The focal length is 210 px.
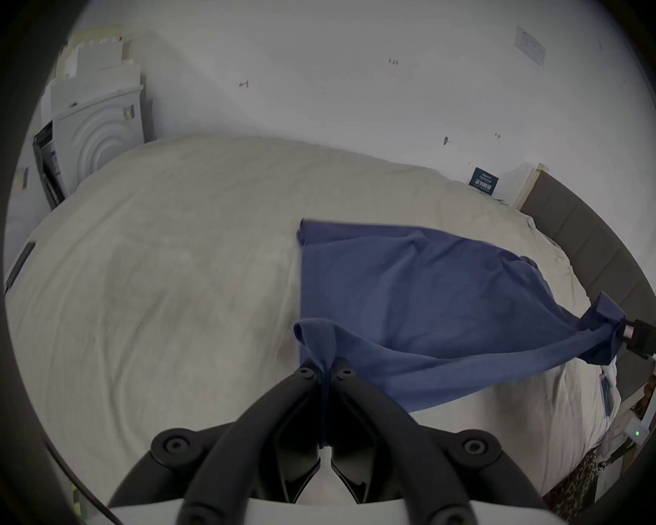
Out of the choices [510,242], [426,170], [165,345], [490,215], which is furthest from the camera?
[426,170]

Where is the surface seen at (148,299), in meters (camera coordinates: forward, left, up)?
(0.207, 0.231, -0.046)

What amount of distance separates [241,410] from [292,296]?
0.472 ft

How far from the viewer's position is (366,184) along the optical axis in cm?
55.5

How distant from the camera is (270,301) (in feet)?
0.808

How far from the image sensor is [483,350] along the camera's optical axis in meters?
0.218

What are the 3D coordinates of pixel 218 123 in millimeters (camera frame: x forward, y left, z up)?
(838, 554, 707)

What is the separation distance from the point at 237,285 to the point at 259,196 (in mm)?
230

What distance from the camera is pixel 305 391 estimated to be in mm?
76

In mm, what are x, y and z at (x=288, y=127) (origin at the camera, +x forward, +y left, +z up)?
(856, 183, 633)

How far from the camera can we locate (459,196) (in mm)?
680

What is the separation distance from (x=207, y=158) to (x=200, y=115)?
57.5 centimetres

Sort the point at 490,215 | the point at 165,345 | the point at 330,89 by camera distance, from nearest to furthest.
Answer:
1. the point at 165,345
2. the point at 490,215
3. the point at 330,89

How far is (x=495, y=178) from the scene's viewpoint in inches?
34.42

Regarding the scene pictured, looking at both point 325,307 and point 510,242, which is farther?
point 510,242

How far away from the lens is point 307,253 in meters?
0.304

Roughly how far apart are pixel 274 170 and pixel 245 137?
1.571 feet

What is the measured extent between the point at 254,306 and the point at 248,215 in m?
0.190

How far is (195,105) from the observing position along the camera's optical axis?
75.7cm

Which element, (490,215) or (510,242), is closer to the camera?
(510,242)

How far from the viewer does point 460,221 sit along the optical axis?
512 millimetres

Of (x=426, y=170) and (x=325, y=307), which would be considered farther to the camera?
(x=426, y=170)

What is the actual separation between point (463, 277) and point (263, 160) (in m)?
0.604
